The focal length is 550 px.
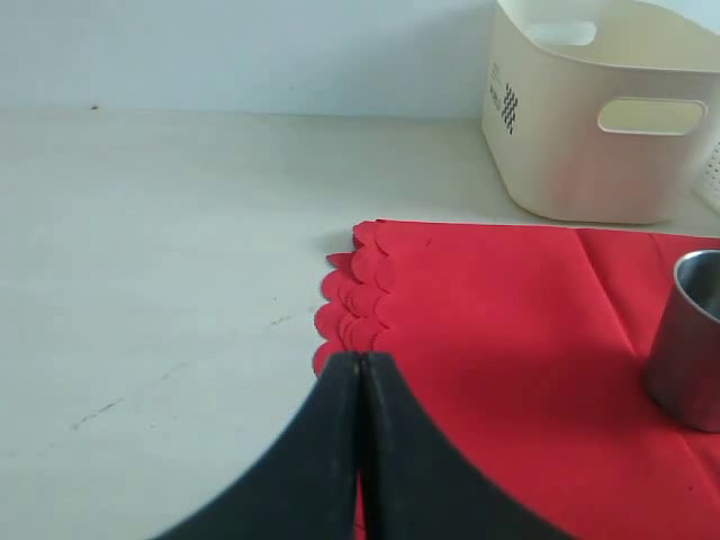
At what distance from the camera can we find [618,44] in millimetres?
612

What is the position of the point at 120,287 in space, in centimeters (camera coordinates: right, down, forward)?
(-16.8, 3.0, 39.6)

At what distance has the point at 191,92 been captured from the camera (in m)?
0.644

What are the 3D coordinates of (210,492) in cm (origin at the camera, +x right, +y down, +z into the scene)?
(-7.2, 12.1, 27.3)

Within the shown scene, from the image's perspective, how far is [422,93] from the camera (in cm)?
64.4

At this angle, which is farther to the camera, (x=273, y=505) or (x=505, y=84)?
(x=505, y=84)

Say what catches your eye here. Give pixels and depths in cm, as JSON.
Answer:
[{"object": "cream bin", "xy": [596, 113], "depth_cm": 42.4}, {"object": "cup", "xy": [689, 339], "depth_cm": 28.1}]

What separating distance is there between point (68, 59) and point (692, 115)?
0.618 meters

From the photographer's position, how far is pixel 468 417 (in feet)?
1.007

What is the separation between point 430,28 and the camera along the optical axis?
598mm

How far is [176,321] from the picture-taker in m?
0.370

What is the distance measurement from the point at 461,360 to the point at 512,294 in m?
0.078

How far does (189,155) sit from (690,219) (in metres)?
0.470

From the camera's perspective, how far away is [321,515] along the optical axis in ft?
0.204

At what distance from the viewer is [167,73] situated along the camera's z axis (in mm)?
631

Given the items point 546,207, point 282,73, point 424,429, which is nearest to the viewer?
point 424,429

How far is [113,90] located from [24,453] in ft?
1.537

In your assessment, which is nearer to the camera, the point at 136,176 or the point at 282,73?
the point at 136,176
